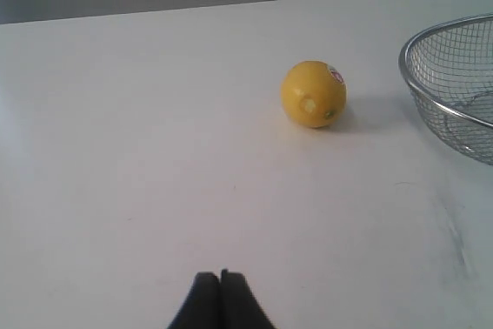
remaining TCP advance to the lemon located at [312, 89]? Approx. 27.2 cm.
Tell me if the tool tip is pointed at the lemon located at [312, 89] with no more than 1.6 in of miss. No.
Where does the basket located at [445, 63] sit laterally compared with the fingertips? Right by 21.7 cm.
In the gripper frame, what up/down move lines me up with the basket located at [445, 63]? Up by 4.0 cm.
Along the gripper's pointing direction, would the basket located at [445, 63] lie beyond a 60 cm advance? No.
